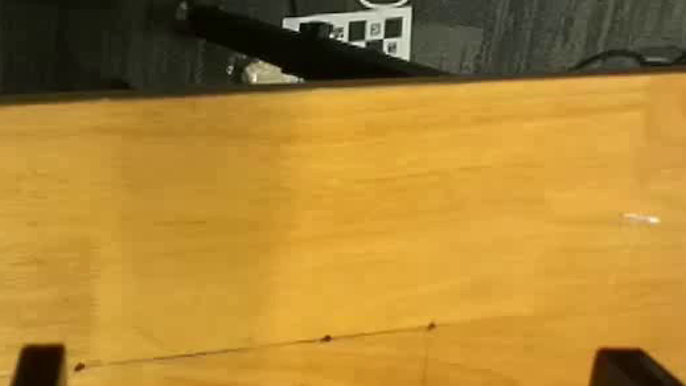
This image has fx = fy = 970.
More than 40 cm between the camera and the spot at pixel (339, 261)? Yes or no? Yes.
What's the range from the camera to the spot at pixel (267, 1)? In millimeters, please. 1451 mm or so.
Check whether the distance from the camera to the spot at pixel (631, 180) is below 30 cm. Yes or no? No.
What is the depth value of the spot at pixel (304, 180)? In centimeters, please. Estimated at 52.3 cm.
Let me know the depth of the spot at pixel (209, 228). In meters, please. Its depth is about 0.505 m.
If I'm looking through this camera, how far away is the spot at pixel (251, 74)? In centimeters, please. Roughly 142.3 cm.
